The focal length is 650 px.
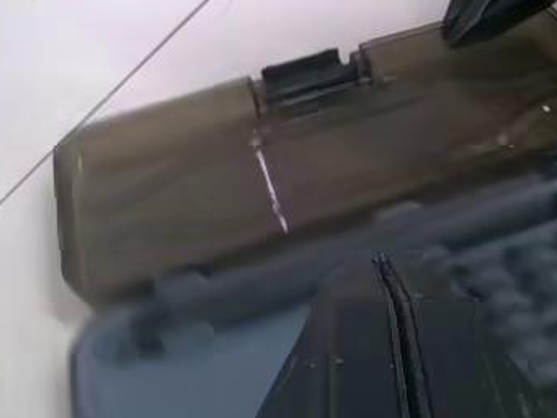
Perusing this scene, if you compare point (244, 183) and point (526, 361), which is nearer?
point (526, 361)

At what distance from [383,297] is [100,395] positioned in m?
0.13

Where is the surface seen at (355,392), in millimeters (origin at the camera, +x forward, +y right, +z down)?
(63, 8, 18)

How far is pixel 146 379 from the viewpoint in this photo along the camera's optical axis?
0.603ft

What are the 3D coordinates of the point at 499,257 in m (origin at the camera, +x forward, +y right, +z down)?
(0.189, 0.066, 0.014)

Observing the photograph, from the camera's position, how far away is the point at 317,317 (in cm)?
7.8

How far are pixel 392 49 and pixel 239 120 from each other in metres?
0.07

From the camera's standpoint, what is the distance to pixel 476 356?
0.07 meters

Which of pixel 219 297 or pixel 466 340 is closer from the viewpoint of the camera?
pixel 466 340

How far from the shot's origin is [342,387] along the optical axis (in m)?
0.06

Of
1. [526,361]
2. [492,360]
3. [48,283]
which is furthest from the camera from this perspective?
[48,283]

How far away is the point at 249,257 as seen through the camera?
212mm

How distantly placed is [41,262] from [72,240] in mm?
13

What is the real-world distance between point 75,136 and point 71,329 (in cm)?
9.7

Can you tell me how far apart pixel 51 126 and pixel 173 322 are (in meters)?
0.14

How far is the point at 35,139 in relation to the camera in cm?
28.6

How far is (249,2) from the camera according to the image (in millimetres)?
330

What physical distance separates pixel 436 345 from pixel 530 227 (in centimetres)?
14.0

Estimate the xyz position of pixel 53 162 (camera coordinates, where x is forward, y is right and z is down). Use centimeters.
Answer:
(27.3, -9.3, -1.9)

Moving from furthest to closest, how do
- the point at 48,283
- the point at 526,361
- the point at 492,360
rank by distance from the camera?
the point at 48,283 → the point at 526,361 → the point at 492,360

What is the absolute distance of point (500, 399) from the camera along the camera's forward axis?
0.205 feet

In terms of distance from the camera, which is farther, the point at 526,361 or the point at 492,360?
the point at 526,361

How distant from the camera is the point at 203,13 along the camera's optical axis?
0.33 meters
